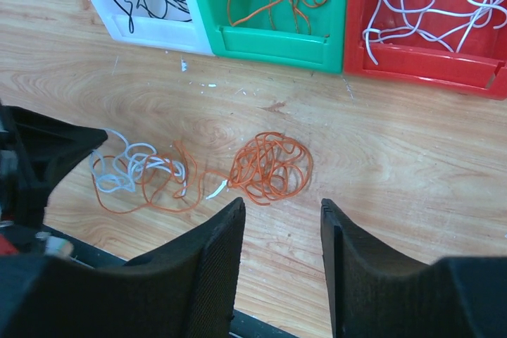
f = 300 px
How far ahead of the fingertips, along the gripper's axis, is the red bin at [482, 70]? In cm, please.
10.2 cm
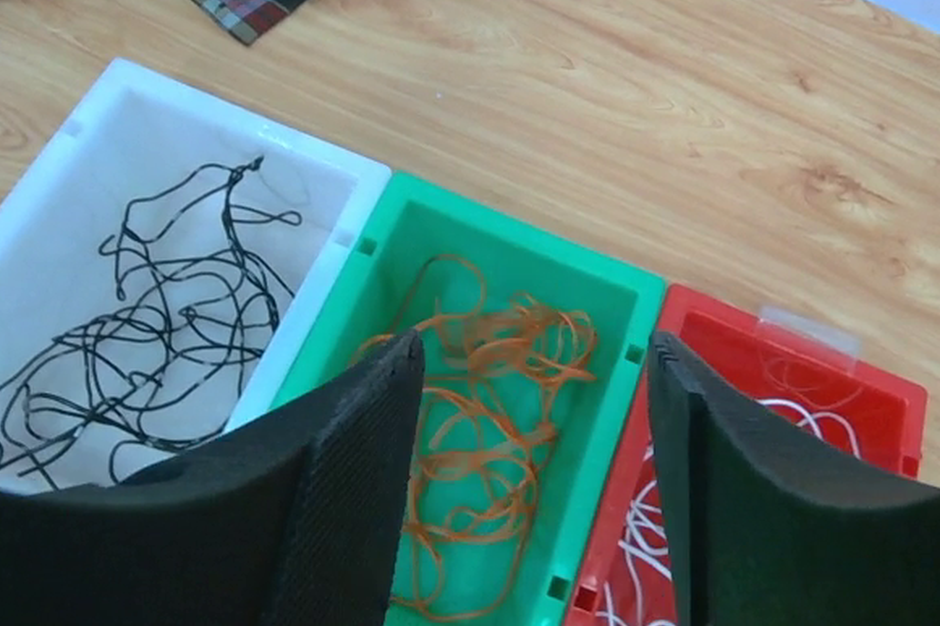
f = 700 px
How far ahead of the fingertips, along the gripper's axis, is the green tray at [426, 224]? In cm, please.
11.4 cm
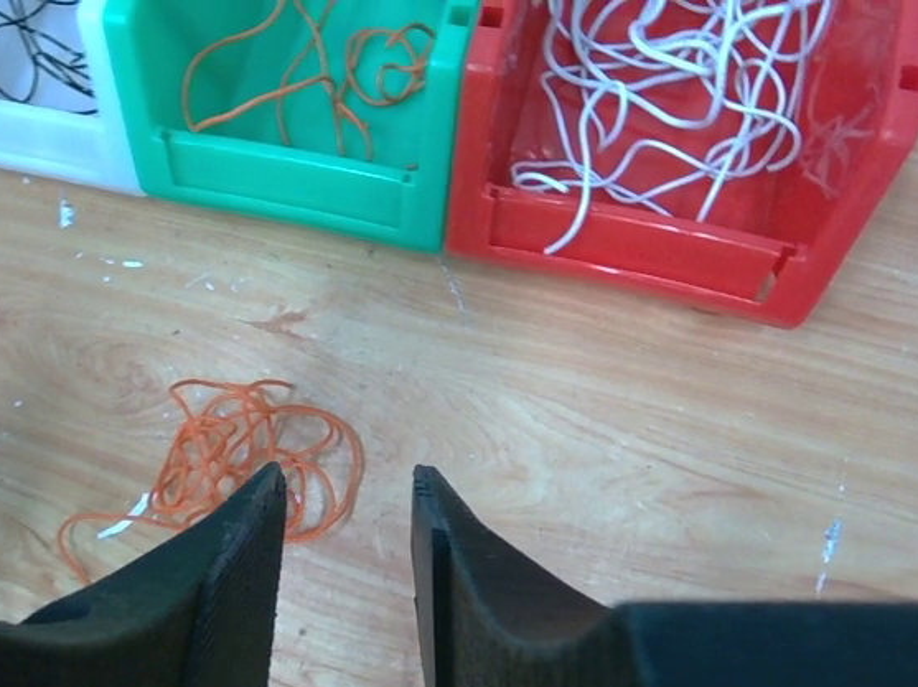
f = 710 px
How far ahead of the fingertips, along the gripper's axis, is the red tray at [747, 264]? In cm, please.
9.2 cm
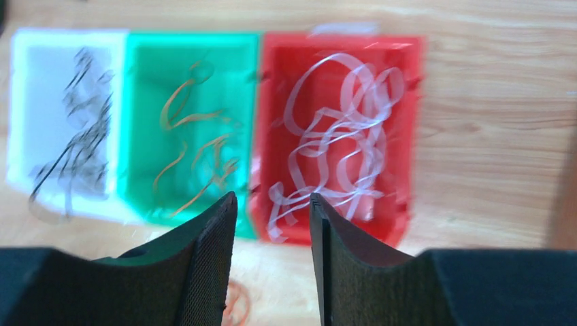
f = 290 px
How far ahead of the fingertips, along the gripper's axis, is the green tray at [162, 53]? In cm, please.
15.9 cm
